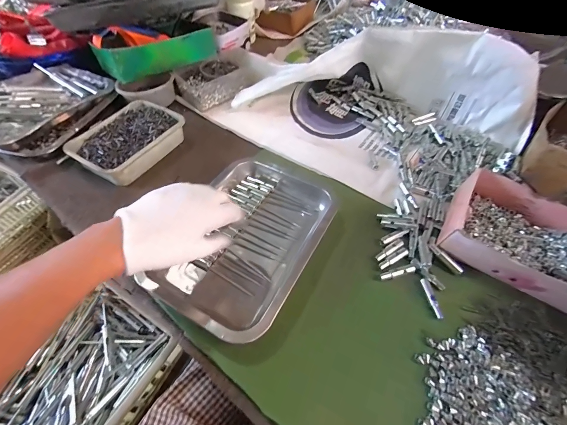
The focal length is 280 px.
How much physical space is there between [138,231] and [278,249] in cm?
20.2

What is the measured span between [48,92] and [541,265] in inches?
34.78

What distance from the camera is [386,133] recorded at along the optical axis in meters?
0.561

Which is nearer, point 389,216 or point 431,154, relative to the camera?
point 389,216

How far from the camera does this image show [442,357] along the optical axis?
1.055 ft

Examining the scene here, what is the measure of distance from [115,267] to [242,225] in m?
0.192

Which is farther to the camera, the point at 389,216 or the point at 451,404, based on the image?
the point at 389,216

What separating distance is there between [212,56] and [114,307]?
2.091 feet

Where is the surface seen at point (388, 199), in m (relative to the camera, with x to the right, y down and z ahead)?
(0.171, -0.020, 0.458)

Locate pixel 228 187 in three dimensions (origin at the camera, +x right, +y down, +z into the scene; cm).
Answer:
(-8.9, -4.0, 45.9)

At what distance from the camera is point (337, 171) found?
0.501 m

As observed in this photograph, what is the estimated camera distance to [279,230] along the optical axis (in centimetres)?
42.4

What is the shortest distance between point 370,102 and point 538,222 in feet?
1.219

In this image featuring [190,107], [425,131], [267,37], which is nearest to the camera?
[425,131]

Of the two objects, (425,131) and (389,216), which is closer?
(389,216)

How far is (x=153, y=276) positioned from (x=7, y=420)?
1.827ft

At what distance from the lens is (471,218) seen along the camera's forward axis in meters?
0.418

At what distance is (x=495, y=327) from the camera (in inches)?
13.20

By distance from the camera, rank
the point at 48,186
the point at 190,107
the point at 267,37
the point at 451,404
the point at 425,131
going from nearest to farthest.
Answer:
the point at 451,404 < the point at 48,186 < the point at 425,131 < the point at 190,107 < the point at 267,37

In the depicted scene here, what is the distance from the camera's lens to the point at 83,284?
0.803 ft

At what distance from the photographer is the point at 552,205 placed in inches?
15.45

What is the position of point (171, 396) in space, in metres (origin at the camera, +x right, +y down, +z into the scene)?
(-0.167, 0.272, 0.415)

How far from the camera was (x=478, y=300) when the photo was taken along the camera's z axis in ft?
1.194
